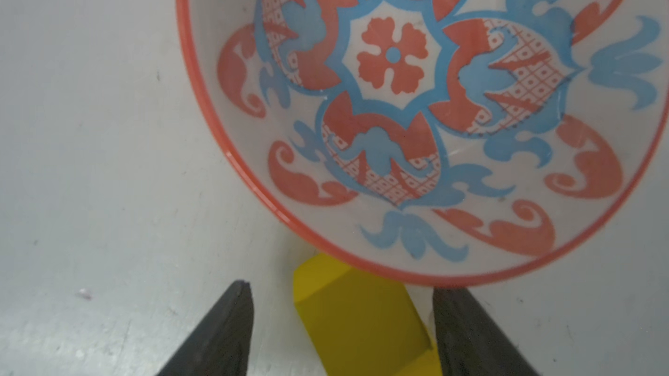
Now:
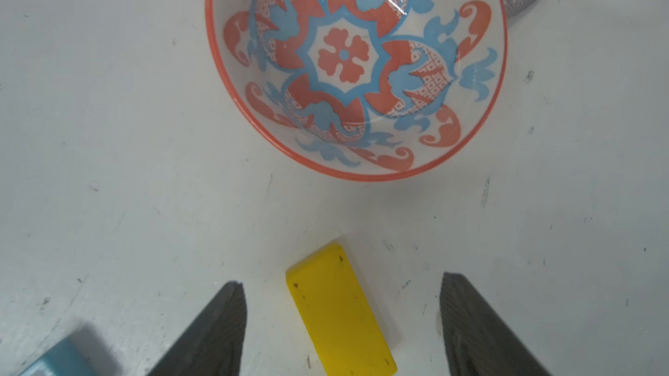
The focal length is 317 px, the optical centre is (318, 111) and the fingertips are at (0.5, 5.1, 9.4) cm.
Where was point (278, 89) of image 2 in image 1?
[312, 125]
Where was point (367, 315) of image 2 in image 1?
out of view
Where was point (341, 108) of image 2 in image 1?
[400, 133]
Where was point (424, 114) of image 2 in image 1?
[532, 131]
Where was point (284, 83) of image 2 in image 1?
[318, 113]
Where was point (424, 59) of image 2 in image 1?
[511, 42]
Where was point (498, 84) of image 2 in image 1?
out of view
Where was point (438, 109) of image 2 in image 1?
[559, 124]
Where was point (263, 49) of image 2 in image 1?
[281, 71]
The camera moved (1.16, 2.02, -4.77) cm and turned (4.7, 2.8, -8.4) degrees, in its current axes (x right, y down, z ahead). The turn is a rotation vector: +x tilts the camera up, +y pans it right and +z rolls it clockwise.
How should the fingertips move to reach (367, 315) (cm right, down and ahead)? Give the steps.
In image 1: out of view, so can't triangulate
Depth by eye ≈ 15.3 cm
Right of the camera ≈ 2.3 cm
Down from the camera ≈ 9.2 cm
From the fingertips = (right, down, depth) − fingertips = (2.3, 9.2, 15.3) − (0.5, 5.1, 9.4) = (1.8, 4.1, 5.9) cm
If I closed now, would that point be between the fingertips? no
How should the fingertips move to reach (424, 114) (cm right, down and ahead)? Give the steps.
In image 1: (532, 131)
Lens distortion: small
Without the rotation = (532, 131) rotated by (-4.7, -2.8, 8.4) degrees = (506, 186)
Shift in x = 506 − 424 = 82 px
Pixels from centre = 506 − 318 = 188 px
Depth = (focal length × move right − pixels from centre × move ahead) / shift = (317 × 1.16 − 188 × (-4.77)) / 82 = (367.72 − (-896.76)) / 82 = 1264.48 / 82 = 15.4 cm
Right of the camera = (x − centre x) × depth / focal length = (424 − 318) × 15.4 / 317 = 5.1 cm
Down from the camera = (y − centre y) × depth / focal length = (114 − 111) × 15.4 / 317 = 0.1 cm
From the fingertips = (right, down, depth) − fingertips = (5.1, 0.1, 15.4) − (0.5, 5.1, 9.4) = (4.6, -5.0, 6.0) cm
If I closed now, would that point be between the fingertips? no
